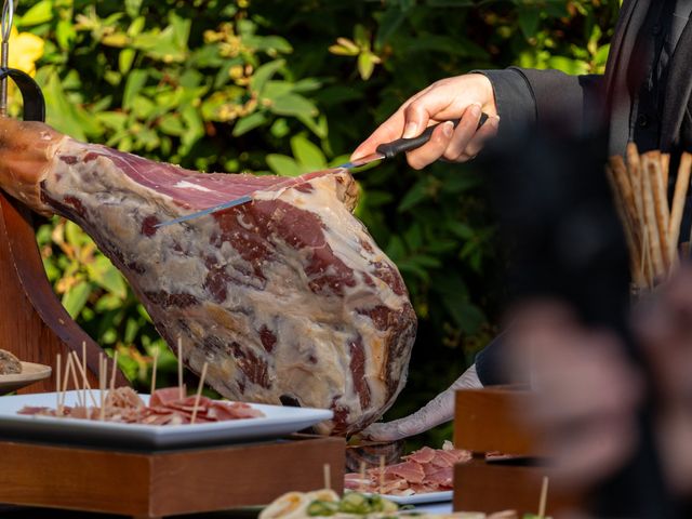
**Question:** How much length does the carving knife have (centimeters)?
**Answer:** 43

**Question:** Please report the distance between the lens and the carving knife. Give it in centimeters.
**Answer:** 217

